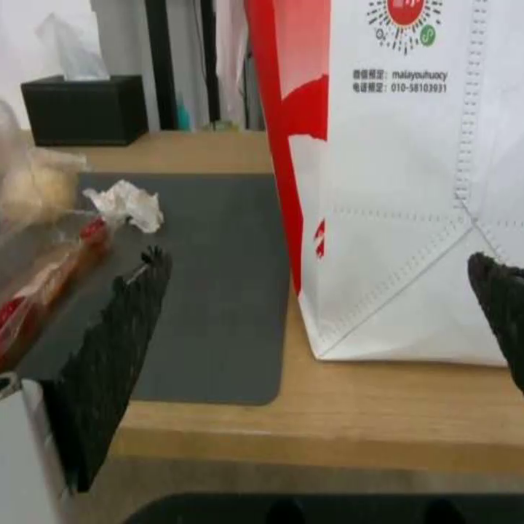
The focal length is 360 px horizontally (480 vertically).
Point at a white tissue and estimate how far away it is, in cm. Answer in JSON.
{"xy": [122, 202], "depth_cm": 45.6}
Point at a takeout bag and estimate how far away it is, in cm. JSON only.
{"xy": [442, 129], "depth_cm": 22.4}
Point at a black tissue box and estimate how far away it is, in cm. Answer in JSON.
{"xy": [91, 111], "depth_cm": 73.8}
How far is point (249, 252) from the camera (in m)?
0.418
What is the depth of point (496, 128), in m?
0.218
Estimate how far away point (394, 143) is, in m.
0.231
